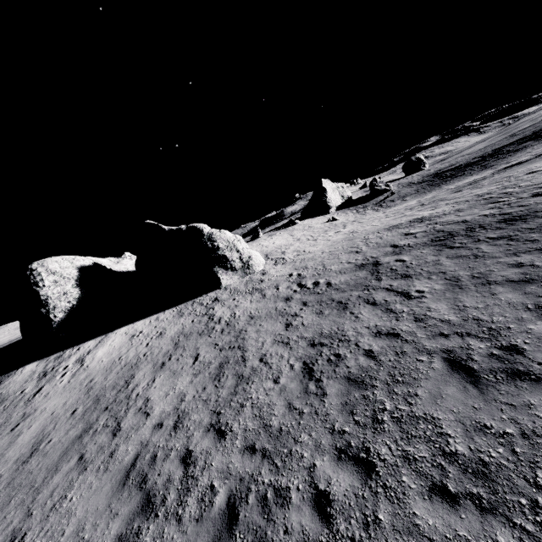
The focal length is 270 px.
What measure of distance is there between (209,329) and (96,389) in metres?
6.20

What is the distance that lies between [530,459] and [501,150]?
175 feet

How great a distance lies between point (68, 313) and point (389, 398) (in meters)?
23.4

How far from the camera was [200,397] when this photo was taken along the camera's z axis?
31.7ft

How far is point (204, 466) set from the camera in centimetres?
681

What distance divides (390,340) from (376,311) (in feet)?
6.55

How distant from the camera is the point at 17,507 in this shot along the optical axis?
26.8ft

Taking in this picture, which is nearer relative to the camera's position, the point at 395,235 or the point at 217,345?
the point at 217,345

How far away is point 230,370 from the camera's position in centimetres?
1054

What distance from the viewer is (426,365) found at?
22.0 feet

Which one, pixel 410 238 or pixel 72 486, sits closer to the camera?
pixel 72 486

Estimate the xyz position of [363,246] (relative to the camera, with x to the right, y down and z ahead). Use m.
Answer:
(6.50, -1.69, 18.98)

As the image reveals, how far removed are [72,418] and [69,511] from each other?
5657 mm

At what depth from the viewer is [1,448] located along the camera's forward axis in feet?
38.6

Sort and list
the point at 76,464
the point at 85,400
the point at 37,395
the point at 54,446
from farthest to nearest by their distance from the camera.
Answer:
the point at 37,395
the point at 85,400
the point at 54,446
the point at 76,464

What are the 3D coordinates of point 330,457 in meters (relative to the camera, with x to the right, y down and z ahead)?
(1.23, 3.85, 5.59)

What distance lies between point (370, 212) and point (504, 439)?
47.4m

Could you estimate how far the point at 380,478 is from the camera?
4.82m

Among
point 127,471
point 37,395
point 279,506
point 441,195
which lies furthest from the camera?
point 441,195

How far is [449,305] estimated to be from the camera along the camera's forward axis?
27.8 ft

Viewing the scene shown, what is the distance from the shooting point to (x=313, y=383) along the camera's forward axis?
7922mm

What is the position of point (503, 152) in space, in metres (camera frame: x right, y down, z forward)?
(33.91, -17.23, 39.53)

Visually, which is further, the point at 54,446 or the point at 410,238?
the point at 410,238
